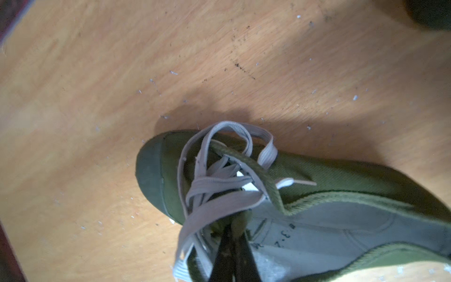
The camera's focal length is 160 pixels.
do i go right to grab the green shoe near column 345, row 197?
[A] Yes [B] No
[A]
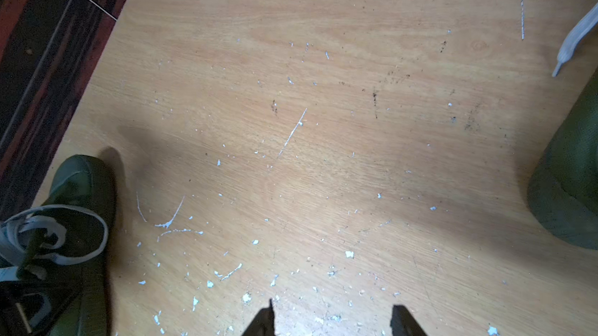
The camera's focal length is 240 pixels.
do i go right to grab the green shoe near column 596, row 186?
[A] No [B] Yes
[B]
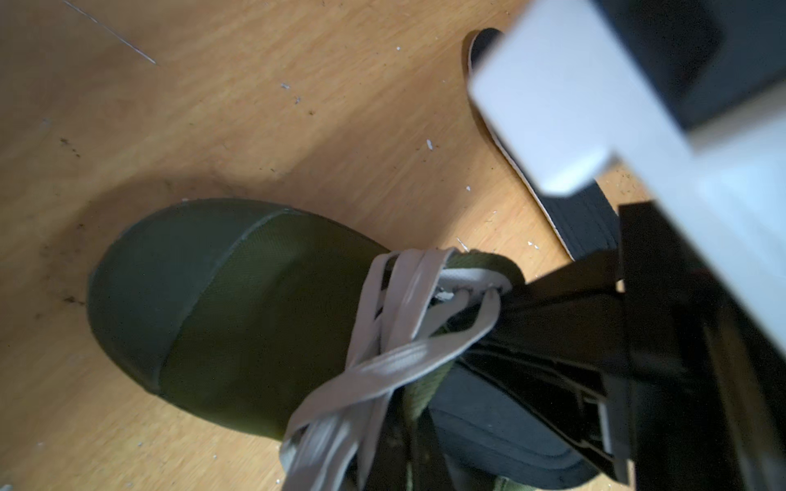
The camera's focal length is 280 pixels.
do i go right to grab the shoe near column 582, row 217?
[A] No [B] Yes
[B]
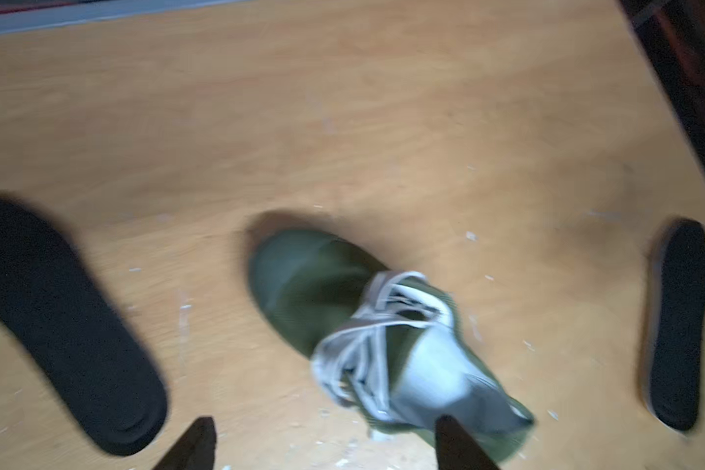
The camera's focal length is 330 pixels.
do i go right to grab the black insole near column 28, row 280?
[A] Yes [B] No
[B]
